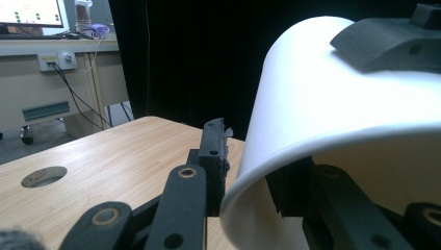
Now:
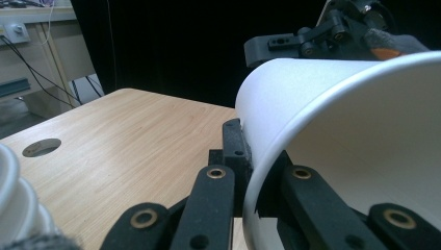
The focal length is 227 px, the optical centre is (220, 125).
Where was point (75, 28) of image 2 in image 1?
[118, 58]
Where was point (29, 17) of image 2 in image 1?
[80, 47]
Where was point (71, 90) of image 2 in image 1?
[105, 114]
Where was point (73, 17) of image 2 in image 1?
[116, 48]
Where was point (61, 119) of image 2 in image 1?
[77, 144]
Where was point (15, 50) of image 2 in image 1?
[62, 75]
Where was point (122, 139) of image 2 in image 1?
[134, 174]
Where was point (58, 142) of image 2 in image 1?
[65, 171]
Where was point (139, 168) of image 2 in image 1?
hidden
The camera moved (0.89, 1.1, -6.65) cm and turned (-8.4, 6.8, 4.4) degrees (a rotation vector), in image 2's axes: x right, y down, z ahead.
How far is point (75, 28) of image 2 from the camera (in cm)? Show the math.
Same point in image 1: (118, 58)
Lens distortion: small
With the camera's turn undone = (118, 58) rotated by (8.4, -6.8, -4.4) degrees = (70, 24)
Parallax in x = 70 − 75 = -5 px, too small to triangulate
Depth ≈ 136.9 cm
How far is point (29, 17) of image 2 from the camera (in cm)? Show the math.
Same point in image 1: (80, 47)
Lens distortion: small
With the camera's turn undone = (80, 47) rotated by (8.4, -6.8, -4.4) degrees = (20, 12)
Parallax in x = 20 − 29 = -9 px, too small to triangulate
Depth ≈ 115.6 cm
